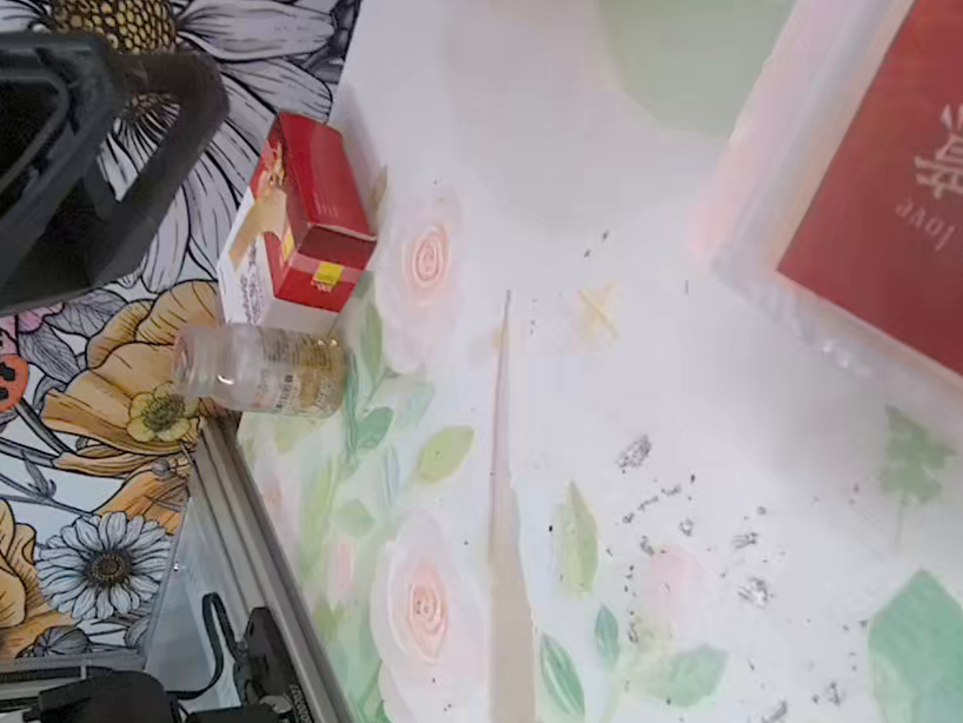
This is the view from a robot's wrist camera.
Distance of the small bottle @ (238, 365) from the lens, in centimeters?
45.8 centimeters.
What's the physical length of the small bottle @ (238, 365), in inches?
3.9 inches.
